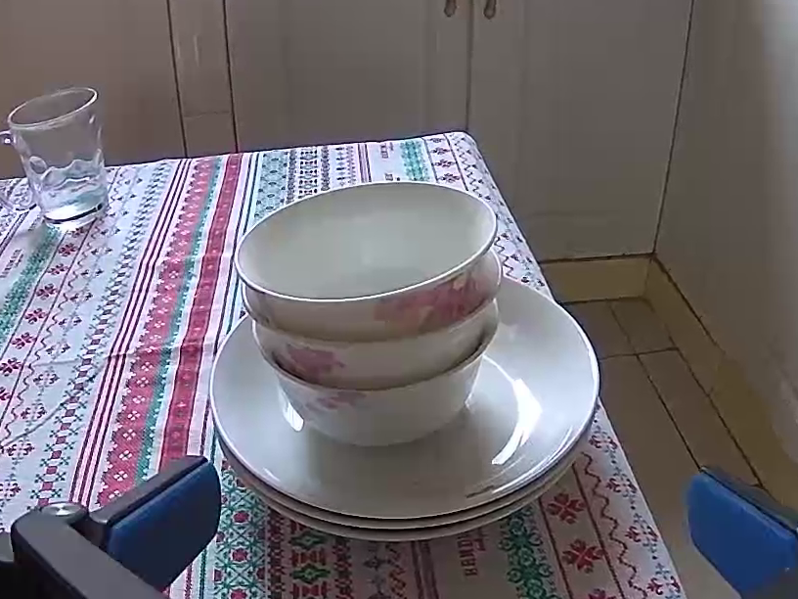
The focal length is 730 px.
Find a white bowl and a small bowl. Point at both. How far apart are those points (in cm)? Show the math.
White bowl: pixel (332, 363), depth ~ 27.5 cm
Small bowl: pixel (360, 416), depth ~ 29.7 cm
Gap in the image plane ~ 2.5 cm
Depth gap = 29.7 - 27.5 = 2.2 cm
Straight-line distance = sqrt(gap in the image plane**2 + depth gap**2) = sqrt(2.5**2 + 2.2**2) = 3.3 cm
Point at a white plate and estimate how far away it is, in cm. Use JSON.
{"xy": [528, 412], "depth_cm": 34.0}
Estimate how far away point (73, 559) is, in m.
0.076
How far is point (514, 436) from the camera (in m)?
0.330
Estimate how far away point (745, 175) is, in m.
1.029
